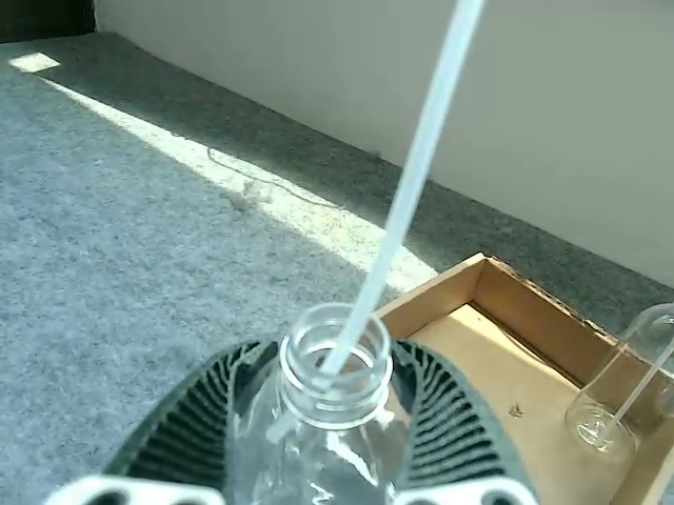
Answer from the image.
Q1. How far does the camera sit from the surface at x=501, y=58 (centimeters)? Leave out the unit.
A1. 40.5

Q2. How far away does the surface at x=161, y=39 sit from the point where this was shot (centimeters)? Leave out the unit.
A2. 60.8

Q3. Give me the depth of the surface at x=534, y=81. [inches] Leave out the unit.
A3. 15.8

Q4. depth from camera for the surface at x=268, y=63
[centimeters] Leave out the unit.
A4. 53.8

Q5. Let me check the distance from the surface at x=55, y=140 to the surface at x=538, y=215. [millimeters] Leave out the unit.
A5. 451

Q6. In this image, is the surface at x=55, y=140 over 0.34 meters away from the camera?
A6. yes

